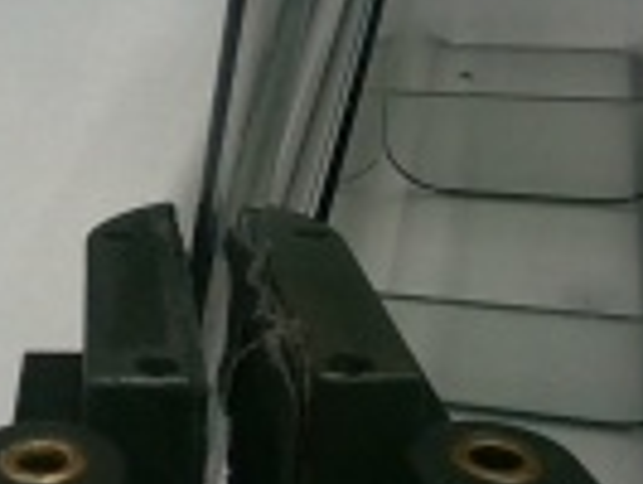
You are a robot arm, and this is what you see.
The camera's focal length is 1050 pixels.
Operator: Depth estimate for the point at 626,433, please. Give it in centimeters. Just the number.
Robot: 18.5
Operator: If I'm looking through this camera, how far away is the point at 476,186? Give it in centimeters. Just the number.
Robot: 23.3
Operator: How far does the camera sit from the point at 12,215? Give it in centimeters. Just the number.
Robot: 23.6
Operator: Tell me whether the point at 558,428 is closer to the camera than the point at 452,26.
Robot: Yes
